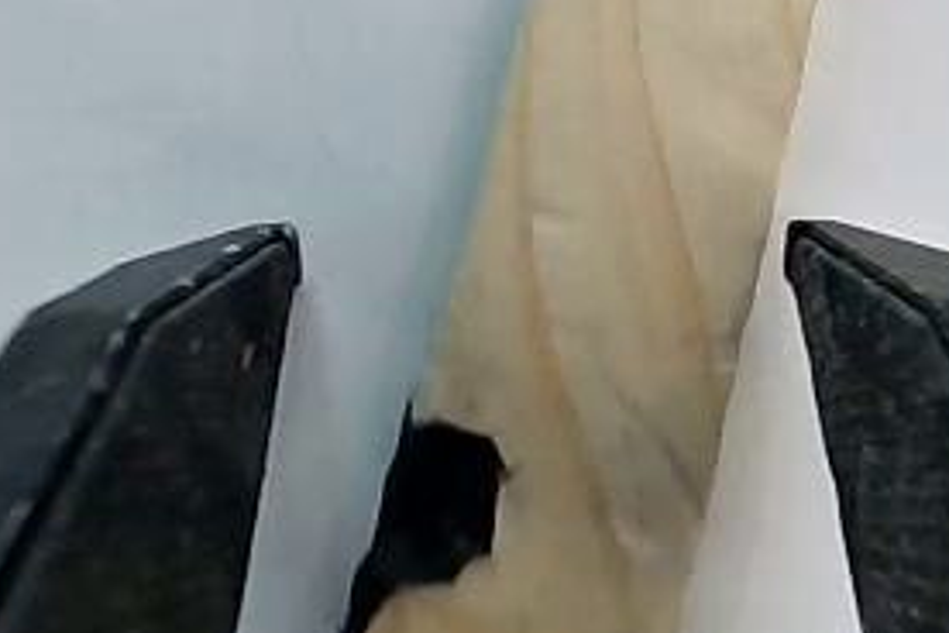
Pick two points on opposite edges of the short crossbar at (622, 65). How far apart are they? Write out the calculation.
True size ≈ 2.8 cm
Edge pixels: (516, 42), (795, 103)
Size in pixels = sqrt((795 - 516)^2 + (103 - 42)^2) = 286 px
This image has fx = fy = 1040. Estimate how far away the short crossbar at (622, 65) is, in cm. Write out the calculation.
Distance = focal length * true size / size in pixels = 1040 * 2.8 / 286 = 10.2 cm
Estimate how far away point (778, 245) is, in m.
0.108
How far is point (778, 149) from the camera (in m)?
0.101
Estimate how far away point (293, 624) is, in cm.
9.5
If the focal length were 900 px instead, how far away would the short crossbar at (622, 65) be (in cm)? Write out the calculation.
Distance = focal length * true size / size in pixels = 900 * 2.8 / 286 = 8.8 cm
